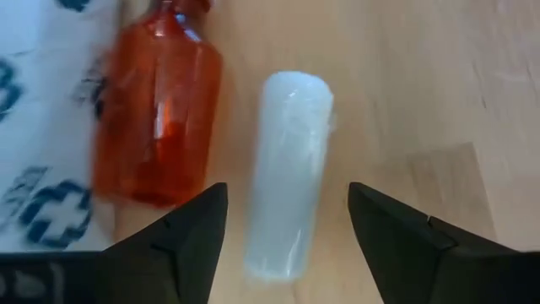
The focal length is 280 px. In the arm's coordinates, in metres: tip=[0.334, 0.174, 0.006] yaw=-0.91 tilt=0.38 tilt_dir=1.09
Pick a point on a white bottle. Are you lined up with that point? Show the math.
White bottle: pixel (287, 169)
Where the gripper would land: (296, 199)
Error right in the image ~ -0.003 m
Error up in the image ~ 0.012 m
Image right, in the arm's axes = (cos(yaw), sin(yaw)) = (cos(-0.91), sin(-0.91)) = (0.614, -0.790)
Image up, in the arm's axes = (-sin(yaw), cos(yaw)) = (0.790, 0.614)
Move = error right * image right + error up * image up = -0.003 * (0.614, -0.790) + 0.012 * (0.790, 0.614) = (0.008, 0.010) m
New position = tip + move = (0.334, 0.174) + (0.008, 0.010) = (0.342, 0.184) m
Distance to move = sqrt(0.008**2 + 0.010**2) = 0.013 m
Lined up (within 0.02 m)? 0.013 < 0.02, so yes
